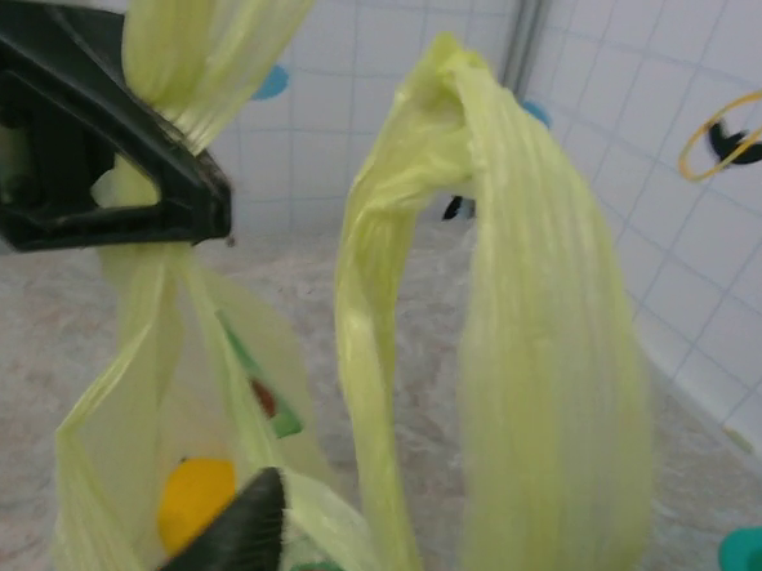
(1) A hand reaching in from which edge of the photo is less likely to knock the bag at (552, 409), right or left?
Solution: left
(2) If you covered the half of the photo that doesn't show the part of the bag at (552, 409), which half would stay visible, right or left?
Solution: right
